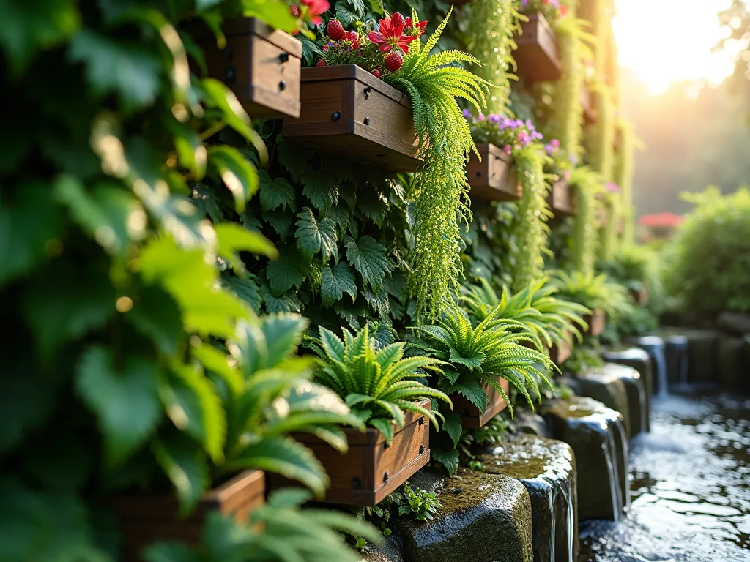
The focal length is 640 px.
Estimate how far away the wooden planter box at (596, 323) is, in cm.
657.4
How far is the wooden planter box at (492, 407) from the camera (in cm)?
327.5
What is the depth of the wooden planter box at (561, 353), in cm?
492.2
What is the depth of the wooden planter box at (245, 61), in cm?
187.6
